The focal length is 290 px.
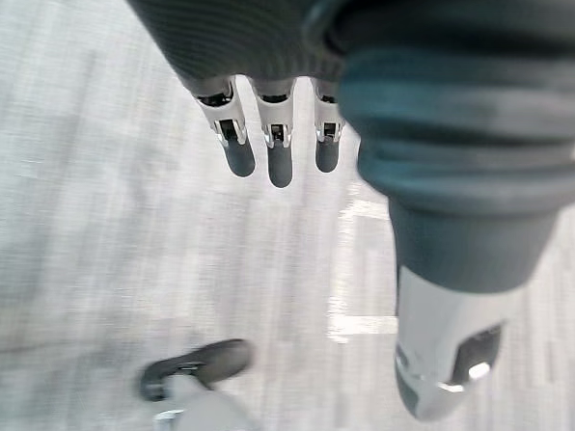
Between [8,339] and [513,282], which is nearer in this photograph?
[513,282]

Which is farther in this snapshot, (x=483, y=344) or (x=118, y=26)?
(x=118, y=26)

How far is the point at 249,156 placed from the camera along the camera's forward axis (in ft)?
0.566

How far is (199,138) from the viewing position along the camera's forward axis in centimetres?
56.7

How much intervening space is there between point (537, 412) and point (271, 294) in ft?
3.082

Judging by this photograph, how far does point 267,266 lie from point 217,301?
0.113 metres

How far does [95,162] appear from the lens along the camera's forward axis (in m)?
0.505

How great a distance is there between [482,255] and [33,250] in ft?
1.945

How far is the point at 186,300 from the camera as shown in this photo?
0.524 metres

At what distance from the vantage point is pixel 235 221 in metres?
0.570

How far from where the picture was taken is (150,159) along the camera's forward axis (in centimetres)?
53.3

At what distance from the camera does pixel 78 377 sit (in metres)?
0.464

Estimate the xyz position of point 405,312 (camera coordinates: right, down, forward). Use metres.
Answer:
(0.029, 0.024, 0.070)

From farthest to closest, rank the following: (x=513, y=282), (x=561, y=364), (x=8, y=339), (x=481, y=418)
(x=561, y=364), (x=481, y=418), (x=8, y=339), (x=513, y=282)

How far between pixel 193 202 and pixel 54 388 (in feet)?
1.158

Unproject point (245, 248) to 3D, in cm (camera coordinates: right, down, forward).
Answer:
(-8.1, 6.4, 57.0)

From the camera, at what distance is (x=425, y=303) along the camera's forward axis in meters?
0.065

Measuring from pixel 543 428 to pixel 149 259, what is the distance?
1.214 metres

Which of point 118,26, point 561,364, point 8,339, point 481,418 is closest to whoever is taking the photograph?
point 8,339

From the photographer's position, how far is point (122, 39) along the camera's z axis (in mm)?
543

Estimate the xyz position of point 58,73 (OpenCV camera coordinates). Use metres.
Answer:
(-0.379, -0.235, 0.502)

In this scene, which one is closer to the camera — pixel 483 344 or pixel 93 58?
pixel 483 344

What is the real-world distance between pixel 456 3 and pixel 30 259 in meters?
0.600
